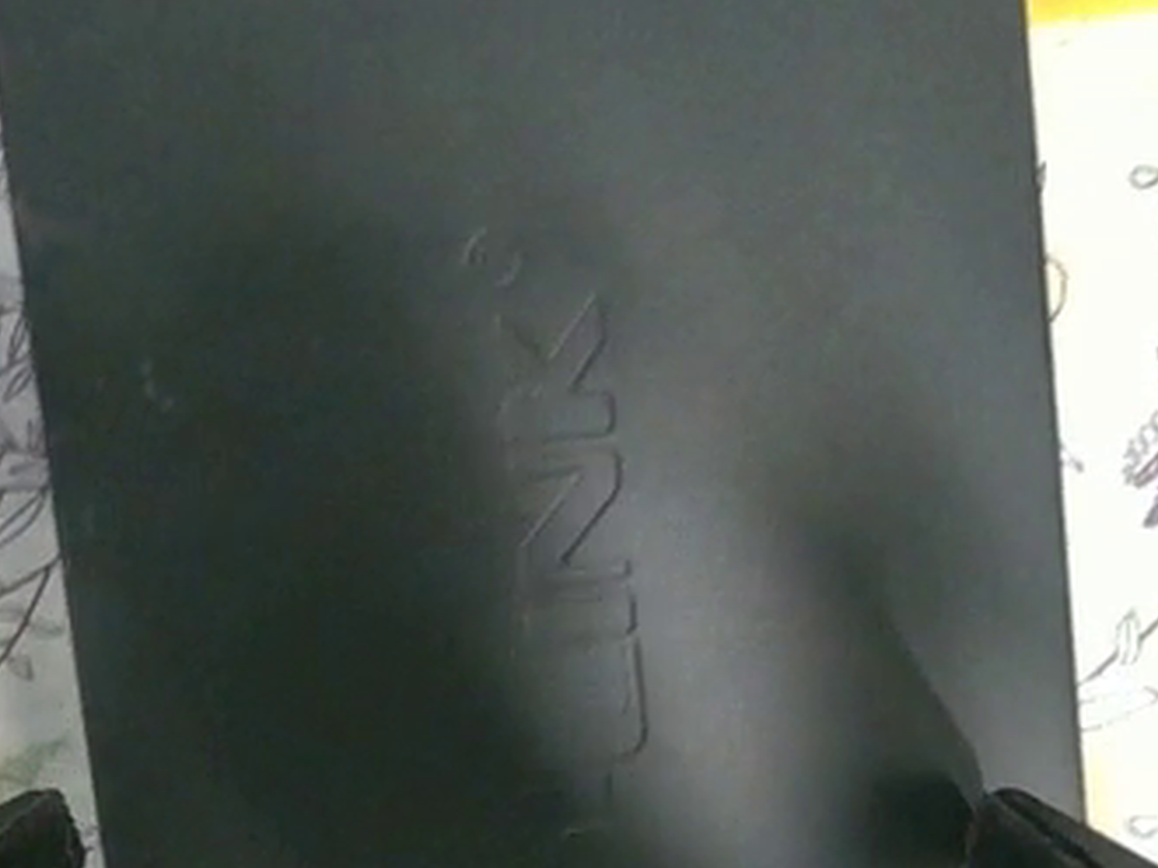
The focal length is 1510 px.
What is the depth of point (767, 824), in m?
0.151
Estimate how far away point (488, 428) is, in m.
0.146
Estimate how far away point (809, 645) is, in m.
0.149
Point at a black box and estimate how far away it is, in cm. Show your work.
Pixel: (526, 166)
Opposite edges: (85, 703), (1064, 611)
Apparent span = √((1064 - 85)² + (703 - 611)²) = 983 px
Physical span ≈ 9.7 cm
Depth = focal length × physical span / apparent span = 1510 × 9.7 / 983 = 14.9 cm
